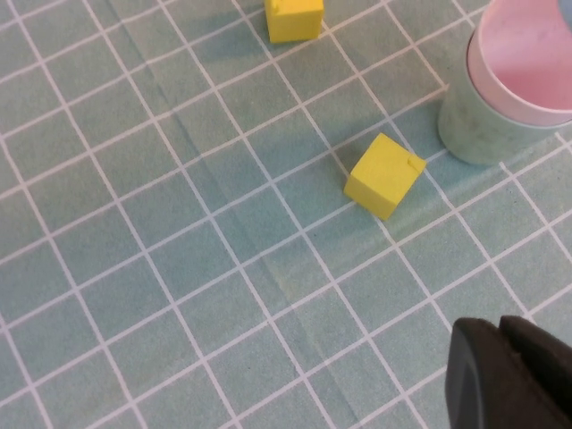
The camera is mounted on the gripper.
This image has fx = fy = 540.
[INFO] width of the yellow cube at (388, 170): 0.034 m.
[INFO] the yellow cube at (388, 170) z-depth: 0.334 m.
